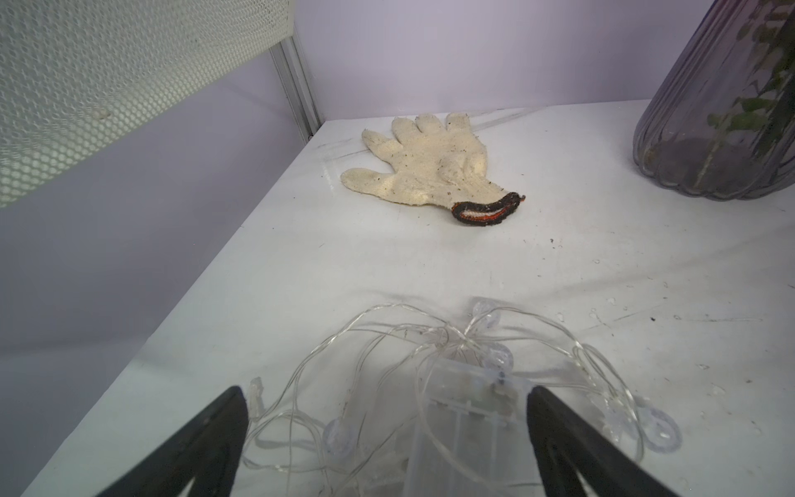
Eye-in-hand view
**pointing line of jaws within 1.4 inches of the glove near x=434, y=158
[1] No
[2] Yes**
[1]

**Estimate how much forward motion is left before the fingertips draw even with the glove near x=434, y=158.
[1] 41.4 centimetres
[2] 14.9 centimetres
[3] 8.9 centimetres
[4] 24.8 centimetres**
[4]

